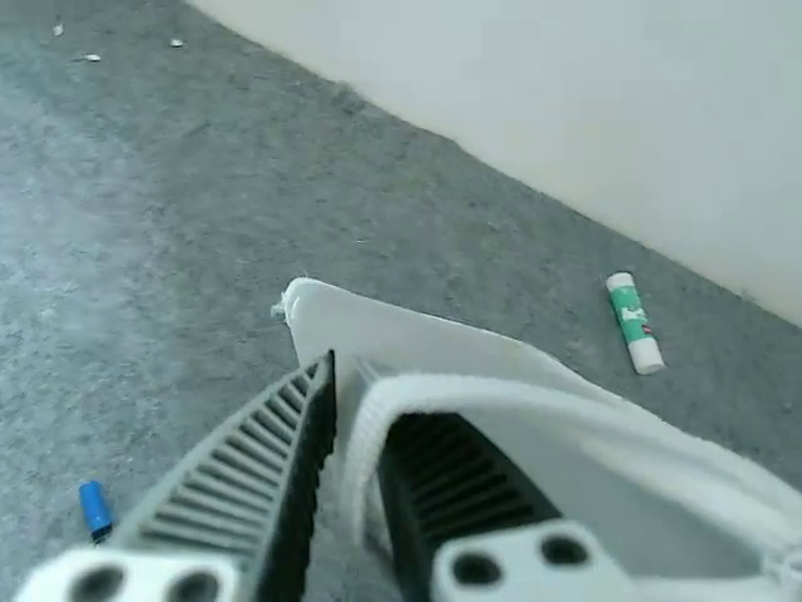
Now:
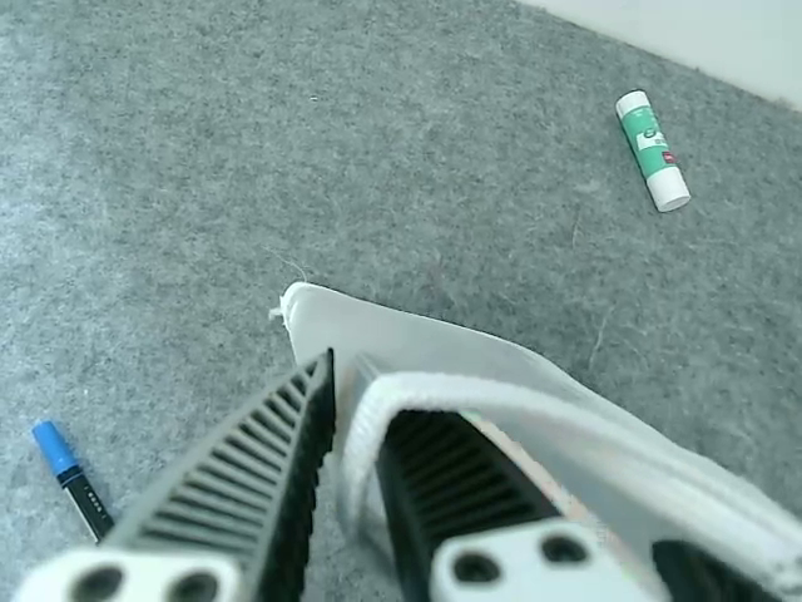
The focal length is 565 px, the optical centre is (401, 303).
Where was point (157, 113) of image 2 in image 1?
[234, 233]
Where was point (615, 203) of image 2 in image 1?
[600, 361]
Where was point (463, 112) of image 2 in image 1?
[479, 269]
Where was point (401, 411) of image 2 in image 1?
moved
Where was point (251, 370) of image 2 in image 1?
hidden
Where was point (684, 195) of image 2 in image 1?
[659, 362]
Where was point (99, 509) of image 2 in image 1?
hidden
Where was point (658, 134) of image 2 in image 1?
[639, 310]
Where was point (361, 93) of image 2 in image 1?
[399, 242]
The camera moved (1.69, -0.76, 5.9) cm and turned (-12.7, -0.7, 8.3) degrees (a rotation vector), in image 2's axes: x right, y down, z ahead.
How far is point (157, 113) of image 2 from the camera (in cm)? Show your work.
Match in image 1: (234, 233)
Lens distortion: small
Corrected for the turn = (234, 233) rotated by (12.7, 0.7, -8.3) degrees = (215, 127)
Parallax in x = 215 - 157 = 58 px
Pixels from centre = 215 - 401 = -186 px
Depth = (focal length * move right - pixels from centre * move ahead) / parallax = (565 * 1.69 - (-186) * 5.9) / 58 = (954.85 - (-1097.4)) / 58 = 2052.25 / 58 = 35.4 cm
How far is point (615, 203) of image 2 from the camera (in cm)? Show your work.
Match in image 1: (600, 361)
Lens distortion: small
Corrected for the turn = (600, 361) rotated by (12.7, 0.7, -8.3) degrees = (607, 205)
Parallax in x = 607 - 615 = -8 px, too small to triangulate
Depth: about 39.3 cm
